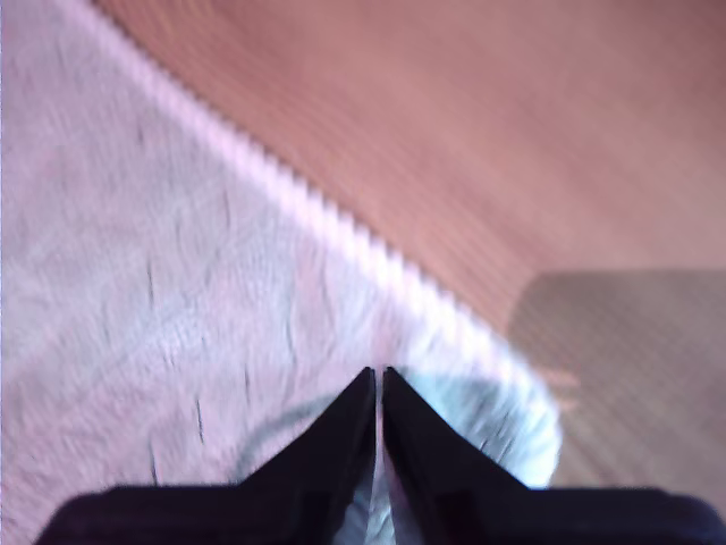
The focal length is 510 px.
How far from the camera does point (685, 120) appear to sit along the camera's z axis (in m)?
0.144

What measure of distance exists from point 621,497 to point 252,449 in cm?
11.2

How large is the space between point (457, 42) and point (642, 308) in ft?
0.312

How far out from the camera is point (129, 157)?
0.170 metres

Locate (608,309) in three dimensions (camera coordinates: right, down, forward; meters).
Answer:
(0.064, 0.009, 0.139)

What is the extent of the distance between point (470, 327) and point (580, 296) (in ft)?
0.101

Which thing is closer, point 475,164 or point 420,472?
point 420,472

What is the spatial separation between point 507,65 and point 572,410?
101 mm

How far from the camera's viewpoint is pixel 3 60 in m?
0.185

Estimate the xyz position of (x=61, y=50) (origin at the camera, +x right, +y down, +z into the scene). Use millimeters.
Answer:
(-109, -79, 182)

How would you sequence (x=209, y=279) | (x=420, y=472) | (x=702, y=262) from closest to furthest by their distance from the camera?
(x=420, y=472) → (x=702, y=262) → (x=209, y=279)

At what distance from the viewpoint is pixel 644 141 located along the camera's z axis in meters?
0.145

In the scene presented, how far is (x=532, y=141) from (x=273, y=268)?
85 millimetres

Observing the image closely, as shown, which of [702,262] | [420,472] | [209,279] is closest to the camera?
[420,472]

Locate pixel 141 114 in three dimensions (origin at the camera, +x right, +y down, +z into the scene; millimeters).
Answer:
(-76, -54, 172)

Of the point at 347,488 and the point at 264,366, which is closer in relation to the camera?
the point at 347,488

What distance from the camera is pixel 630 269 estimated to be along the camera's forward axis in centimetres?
14.0

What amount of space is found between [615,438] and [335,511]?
0.090 meters

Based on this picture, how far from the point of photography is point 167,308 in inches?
6.23

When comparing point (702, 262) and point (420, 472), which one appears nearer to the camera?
point (420, 472)

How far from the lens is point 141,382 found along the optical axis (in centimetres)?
15.5

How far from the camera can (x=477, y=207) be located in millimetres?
149

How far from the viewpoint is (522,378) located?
139mm
